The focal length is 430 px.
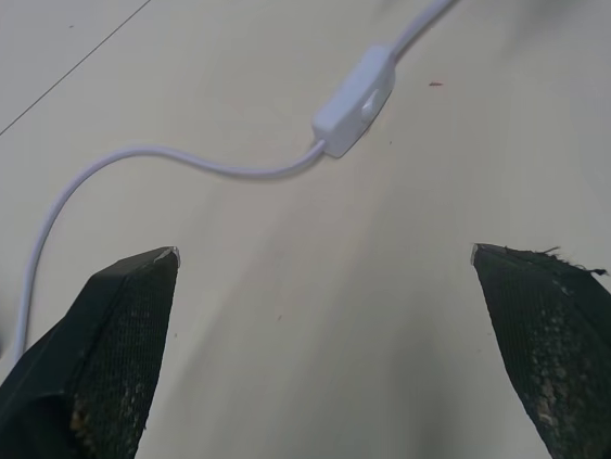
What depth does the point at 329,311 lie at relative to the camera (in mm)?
177

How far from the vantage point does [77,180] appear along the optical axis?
23.7cm

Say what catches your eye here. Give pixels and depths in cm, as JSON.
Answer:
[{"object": "switch", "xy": [356, 103], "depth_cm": 20.0}]

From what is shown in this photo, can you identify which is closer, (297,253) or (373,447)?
(373,447)

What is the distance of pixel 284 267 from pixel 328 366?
0.154 feet

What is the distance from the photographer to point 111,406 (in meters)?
0.066

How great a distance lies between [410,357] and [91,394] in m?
0.120

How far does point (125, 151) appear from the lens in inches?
9.47

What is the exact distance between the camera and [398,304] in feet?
0.560

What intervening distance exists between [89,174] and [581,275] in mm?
238

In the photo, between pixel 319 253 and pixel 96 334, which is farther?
pixel 319 253

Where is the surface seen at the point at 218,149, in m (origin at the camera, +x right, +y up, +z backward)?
(-0.047, 0.044, -0.230)

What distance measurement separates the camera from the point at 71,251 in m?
0.214

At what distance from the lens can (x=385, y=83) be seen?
0.215m

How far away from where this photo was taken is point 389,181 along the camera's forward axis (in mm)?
203

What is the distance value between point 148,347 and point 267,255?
11.4 centimetres

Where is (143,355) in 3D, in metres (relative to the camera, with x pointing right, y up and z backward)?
(-0.030, -0.023, -0.079)

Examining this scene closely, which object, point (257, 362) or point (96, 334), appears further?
point (257, 362)
